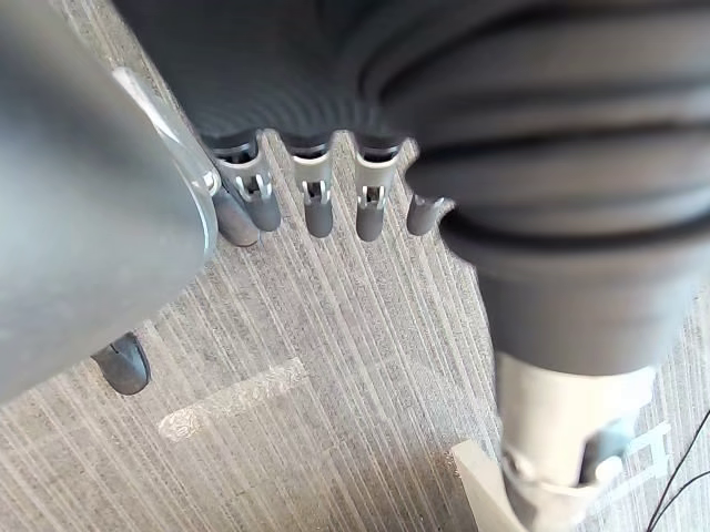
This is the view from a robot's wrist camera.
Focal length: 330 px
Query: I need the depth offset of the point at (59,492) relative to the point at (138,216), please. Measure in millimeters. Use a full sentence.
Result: Depth-wise, the point at (59,492) exceeds the point at (138,216) by 410 millimetres.
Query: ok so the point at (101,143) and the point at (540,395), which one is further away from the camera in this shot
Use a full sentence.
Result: Of the two, the point at (101,143) and the point at (540,395), the farther is the point at (101,143).
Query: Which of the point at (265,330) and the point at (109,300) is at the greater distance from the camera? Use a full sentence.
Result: Ranking the point at (265,330) and the point at (109,300) by depth, the farther comes out as the point at (265,330).
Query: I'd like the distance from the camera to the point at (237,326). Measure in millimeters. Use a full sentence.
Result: The estimated depth of the point at (237,326) from the camera is 598 millimetres.
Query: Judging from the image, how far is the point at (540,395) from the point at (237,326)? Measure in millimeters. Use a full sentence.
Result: A straight line from the point at (540,395) to the point at (237,326) would be 592 millimetres long.
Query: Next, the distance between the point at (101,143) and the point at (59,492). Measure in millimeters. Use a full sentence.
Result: Taking depth into account, the point at (101,143) and the point at (59,492) are 739 millimetres apart.
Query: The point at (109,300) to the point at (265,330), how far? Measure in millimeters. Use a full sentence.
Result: Between the point at (109,300) and the point at (265,330), the distance is 472 millimetres.
